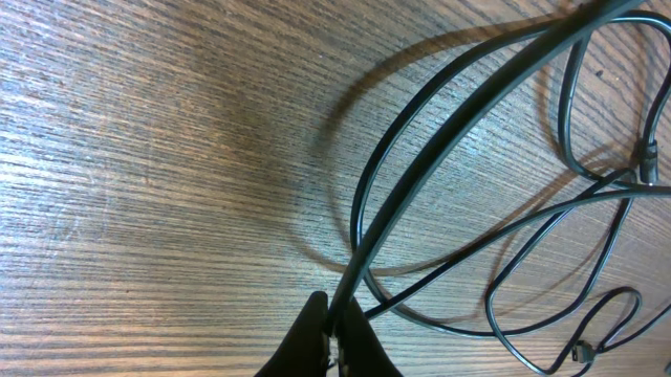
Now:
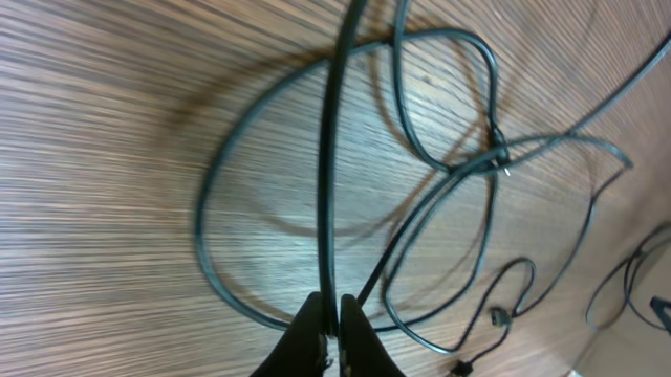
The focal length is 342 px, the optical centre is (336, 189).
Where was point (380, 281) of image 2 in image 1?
[486, 281]
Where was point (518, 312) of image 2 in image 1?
[606, 346]
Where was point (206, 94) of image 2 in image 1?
[395, 62]
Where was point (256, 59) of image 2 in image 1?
[450, 30]
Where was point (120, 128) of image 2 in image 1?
[317, 85]
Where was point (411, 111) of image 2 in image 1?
[572, 106]
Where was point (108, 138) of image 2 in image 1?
[306, 94]
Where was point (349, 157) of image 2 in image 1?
[499, 147]
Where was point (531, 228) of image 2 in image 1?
[648, 256]
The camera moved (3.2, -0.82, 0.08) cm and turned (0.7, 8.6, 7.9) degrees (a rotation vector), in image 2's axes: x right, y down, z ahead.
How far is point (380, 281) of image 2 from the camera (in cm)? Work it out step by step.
Same point in image 1: (486, 281)
Lens distortion: small
With the camera's turn undone = (486, 281) rotated by (-0.7, -8.6, -7.9) degrees = (439, 263)
Disparity in x = 439 − 380 = 59 px
Pixels from centre = 439 − 336 = 103 px
Depth = (focal length × move right − pixels from centre × move ahead) / disparity = (342 × 3.2 − 103 × 0.08) / 59 = (1094.4 − 8.24) / 59 = 1086.16 / 59 = 18.4 cm
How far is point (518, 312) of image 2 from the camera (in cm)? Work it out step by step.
Same point in image 1: (606, 346)
Lens distortion: small
With the camera's turn undone = (606, 346) rotated by (-0.7, -8.6, -7.9) degrees = (549, 303)
Disparity in x = 549 − 518 = 31 px
Pixels from centre = 549 − 336 = 213 px
Depth = (focal length × move right − pixels from centre × move ahead) / disparity = (342 × 3.2 − 213 × 0.08) / 31 = (1094.4 − 17.04) / 31 = 1077.36 / 31 = 34.8 cm
